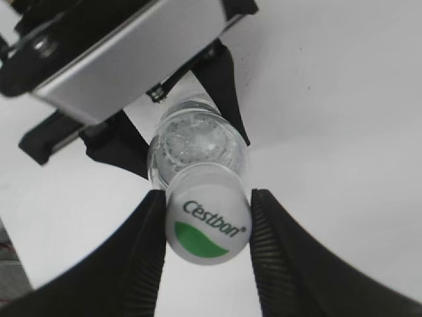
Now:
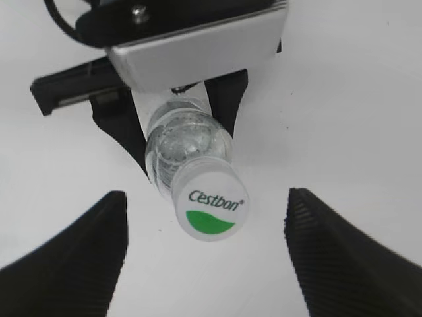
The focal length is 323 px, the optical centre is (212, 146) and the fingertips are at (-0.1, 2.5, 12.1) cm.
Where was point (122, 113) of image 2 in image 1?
[112, 139]
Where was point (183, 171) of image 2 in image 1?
[172, 186]
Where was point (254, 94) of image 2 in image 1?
[261, 61]
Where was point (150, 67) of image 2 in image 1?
[83, 95]
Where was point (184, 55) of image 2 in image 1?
[118, 68]
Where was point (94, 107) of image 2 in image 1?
[86, 142]
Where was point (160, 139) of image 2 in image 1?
[162, 149]
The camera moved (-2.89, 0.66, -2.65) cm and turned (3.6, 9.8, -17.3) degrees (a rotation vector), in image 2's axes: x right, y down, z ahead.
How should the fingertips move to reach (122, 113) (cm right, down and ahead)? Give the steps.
Match in image 1: (112, 139)
Lens distortion: small
With the camera's turn undone = (112, 139) rotated by (-3.6, -9.8, 17.3) degrees = (53, 119)
Disparity in x = 53 − 122 = -69 px
Pixels from centre = 53 − 212 = -159 px
Depth = (focal length × move right − pixels from centre × move ahead) / disparity = (323 × (-2.89) − (-159) × (-2.65)) / (-69) = (-933.47 − 421.35) / (-69) = -1354.82 / (-69) = 19.6 cm
Right of the camera = (x − centre x) × depth / focal length = (122 − 212) × 19.6 / 323 = -5.5 cm
Down from the camera = (y − centre y) × depth / focal length = (113 − 146) × 19.6 / 323 = -2.0 cm
From the fingertips = (right, down, depth) − fingertips = (-5.5, -2.0, 19.6) − (-0.1, 2.5, 12.1) = (-5.4, -4.5, 7.5) cm
If I closed now, would that point be between the fingertips? no
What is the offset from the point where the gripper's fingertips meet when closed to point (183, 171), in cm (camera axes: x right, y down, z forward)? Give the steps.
Match in image 1: (172, 186)
Lens distortion: small
With the camera's turn undone = (172, 186) rotated by (-3.6, -9.8, 17.3) degrees = (100, 186)
Disparity in x = 100 − 183 = -83 px
Pixels from centre = 100 − 212 = -112 px
Depth = (focal length × move right − pixels from centre × move ahead) / disparity = (323 × (-2.89) − (-112) × (-2.65)) / (-83) = (-933.47 − 296.8) / (-83) = -1230.27 / (-83) = 14.8 cm
Right of the camera = (x − centre x) × depth / focal length = (183 − 212) × 14.8 / 323 = -1.3 cm
Down from the camera = (y − centre y) × depth / focal length = (171 − 146) × 14.8 / 323 = 1.1 cm
From the fingertips = (right, down, depth) − fingertips = (-1.3, 1.1, 14.8) − (-0.1, 2.5, 12.1) = (-1.2, -1.4, 2.7) cm
If I closed now, would that point be between the fingertips? no
